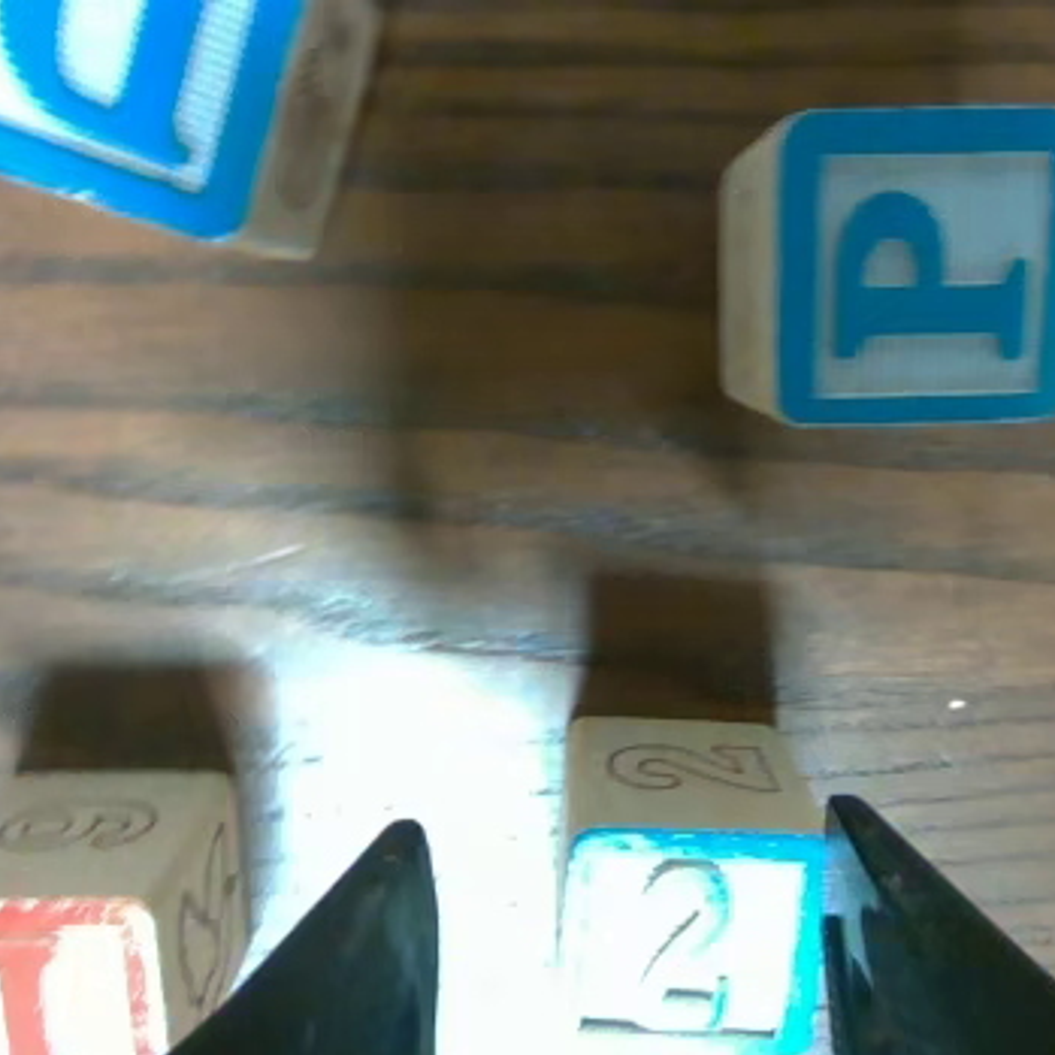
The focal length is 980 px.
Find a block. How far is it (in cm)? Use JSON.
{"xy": [905, 213], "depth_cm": 9.2}
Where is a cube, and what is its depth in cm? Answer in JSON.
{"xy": [58, 935], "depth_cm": 10.4}
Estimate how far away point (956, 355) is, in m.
0.096
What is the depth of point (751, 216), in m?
0.103
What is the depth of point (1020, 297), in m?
0.095
